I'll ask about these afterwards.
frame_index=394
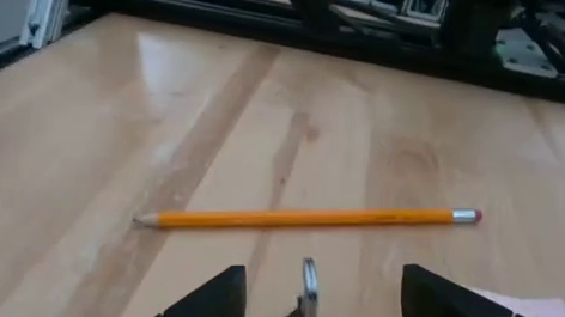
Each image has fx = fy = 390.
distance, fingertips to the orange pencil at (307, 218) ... 95 mm
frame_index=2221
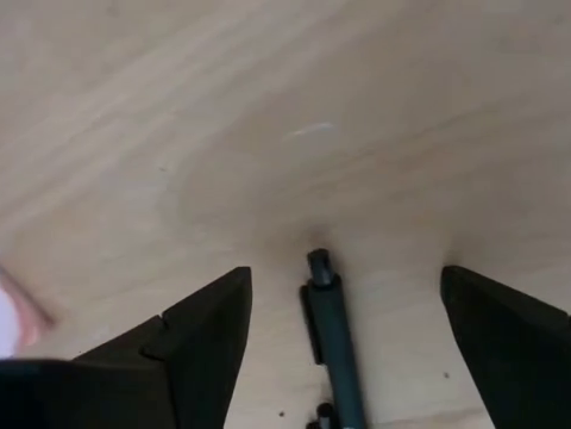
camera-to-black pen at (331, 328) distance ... 112 mm
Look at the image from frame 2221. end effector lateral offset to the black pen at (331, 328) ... left 4 mm
